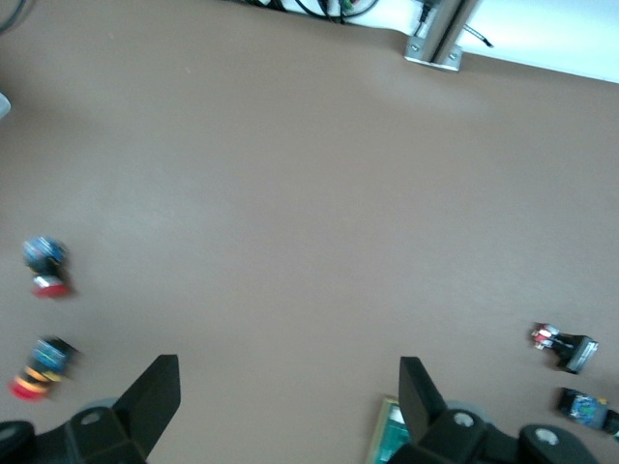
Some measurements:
Operator: From the hand camera, give the load switch at (388, 437)'s vertical offset from the gripper centerline. I need it in centimeters.
Robot: down 21.5 cm
Operator: What's the lateral misalignment of the load switch at (388, 437) relative to the jaws, in centimeters?
Robot: right 10.5 cm
Operator: remaining fingertip advance to the load switch at (388, 437), in centimeters?
Robot: 28.3 cm
